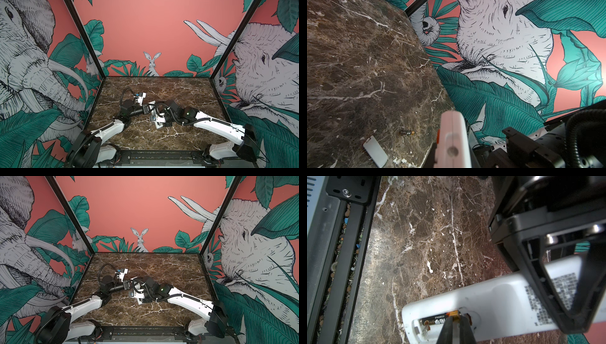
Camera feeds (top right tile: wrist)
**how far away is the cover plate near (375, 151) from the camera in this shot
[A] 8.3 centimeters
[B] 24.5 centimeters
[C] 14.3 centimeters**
[B] 24.5 centimeters

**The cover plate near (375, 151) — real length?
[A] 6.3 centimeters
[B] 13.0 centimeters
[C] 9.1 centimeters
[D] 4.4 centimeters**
[A] 6.3 centimeters

